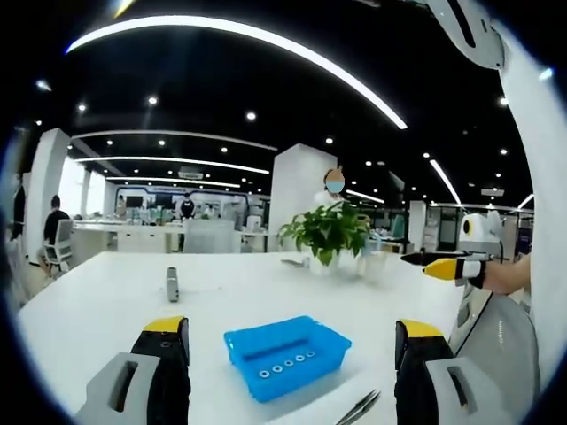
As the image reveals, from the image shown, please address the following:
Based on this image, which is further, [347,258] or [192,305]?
[347,258]

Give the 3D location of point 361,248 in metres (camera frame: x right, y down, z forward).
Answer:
(0.301, 0.079, 0.795)

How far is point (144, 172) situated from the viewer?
4077 millimetres

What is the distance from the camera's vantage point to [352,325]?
0.39 metres

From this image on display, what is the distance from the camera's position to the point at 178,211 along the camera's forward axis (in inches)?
179.90

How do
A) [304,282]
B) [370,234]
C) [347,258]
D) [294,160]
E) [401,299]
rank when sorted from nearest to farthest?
[401,299]
[304,282]
[370,234]
[347,258]
[294,160]

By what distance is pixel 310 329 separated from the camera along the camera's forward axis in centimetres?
32.1

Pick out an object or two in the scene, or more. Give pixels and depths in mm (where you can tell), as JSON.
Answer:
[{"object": "tweezers", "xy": [359, 407]}, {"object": "container", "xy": [281, 341], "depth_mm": 299}]

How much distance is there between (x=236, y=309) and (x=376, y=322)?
35.5 centimetres

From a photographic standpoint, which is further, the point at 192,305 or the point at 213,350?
the point at 192,305

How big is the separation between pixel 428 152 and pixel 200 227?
3954 millimetres

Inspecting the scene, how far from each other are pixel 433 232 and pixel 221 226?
554.3cm

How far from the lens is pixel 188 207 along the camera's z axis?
4.62 meters

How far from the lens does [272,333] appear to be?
29.1 cm

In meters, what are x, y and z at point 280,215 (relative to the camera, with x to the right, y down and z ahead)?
(-0.241, -0.278, 3.459)

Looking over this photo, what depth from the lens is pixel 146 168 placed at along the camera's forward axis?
4.01 metres

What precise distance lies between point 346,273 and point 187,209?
498.5cm

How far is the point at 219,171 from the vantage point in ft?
16.06
